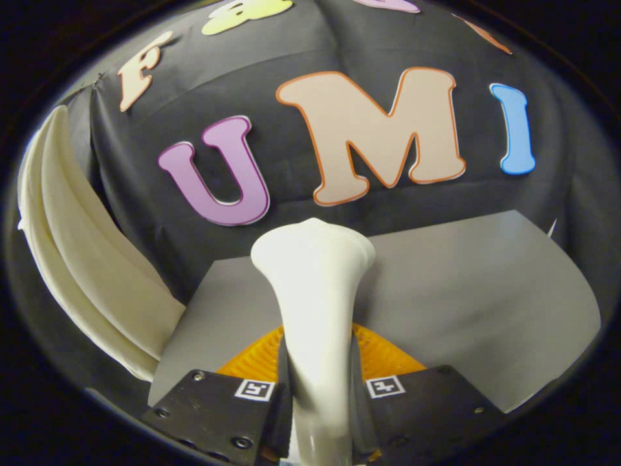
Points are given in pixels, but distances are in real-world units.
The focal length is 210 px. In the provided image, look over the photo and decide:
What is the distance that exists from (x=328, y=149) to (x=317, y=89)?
0.441 feet

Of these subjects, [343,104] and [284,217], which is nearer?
[343,104]

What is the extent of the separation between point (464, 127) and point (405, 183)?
196 mm

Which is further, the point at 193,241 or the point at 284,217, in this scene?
the point at 193,241

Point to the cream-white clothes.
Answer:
(92,272)

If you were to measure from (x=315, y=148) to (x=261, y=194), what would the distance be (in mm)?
164

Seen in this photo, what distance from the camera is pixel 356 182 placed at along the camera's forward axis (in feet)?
1.244

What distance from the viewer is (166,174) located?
42.5 cm

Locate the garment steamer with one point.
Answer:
(314, 303)

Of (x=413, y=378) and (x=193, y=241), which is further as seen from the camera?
(x=193, y=241)

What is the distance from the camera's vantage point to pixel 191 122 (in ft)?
1.094

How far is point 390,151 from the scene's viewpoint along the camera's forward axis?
329mm

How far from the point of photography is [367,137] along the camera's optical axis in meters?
0.319

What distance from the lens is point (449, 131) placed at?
280 millimetres

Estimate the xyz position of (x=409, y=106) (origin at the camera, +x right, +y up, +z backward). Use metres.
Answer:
(0.167, 0.259, -0.269)

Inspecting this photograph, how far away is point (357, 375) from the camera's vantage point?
0.073m

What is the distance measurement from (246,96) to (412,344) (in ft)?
1.644

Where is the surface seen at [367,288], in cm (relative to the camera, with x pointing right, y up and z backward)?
(7.2, -8.2, -25.0)

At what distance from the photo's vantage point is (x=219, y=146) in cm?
36.9
